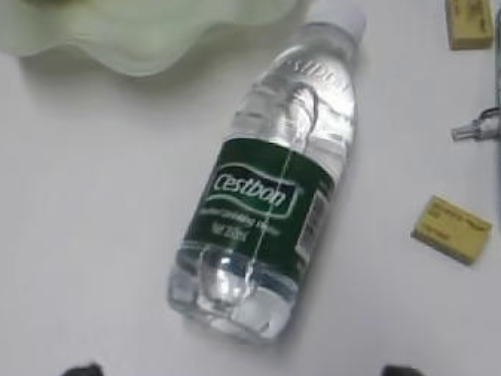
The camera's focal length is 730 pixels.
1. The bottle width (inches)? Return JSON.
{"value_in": 2}
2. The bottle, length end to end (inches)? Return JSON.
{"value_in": 7}
